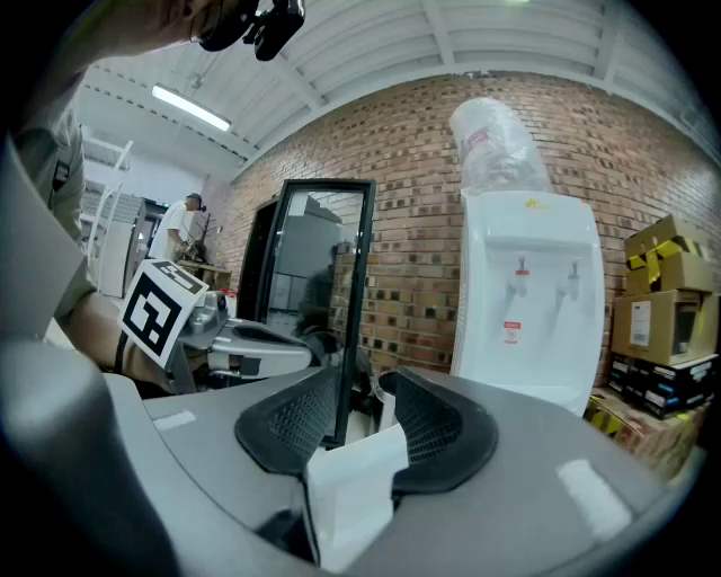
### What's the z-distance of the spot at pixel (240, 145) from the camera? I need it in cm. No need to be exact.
It's roughly 201 centimetres from the lens.

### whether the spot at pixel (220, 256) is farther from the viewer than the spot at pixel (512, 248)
yes

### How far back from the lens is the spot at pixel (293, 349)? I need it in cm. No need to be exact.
Around 16 centimetres.

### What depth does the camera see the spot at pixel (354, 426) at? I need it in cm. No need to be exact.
Maybe 64 centimetres.

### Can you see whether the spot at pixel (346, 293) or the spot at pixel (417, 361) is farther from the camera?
It would be the spot at pixel (417, 361).

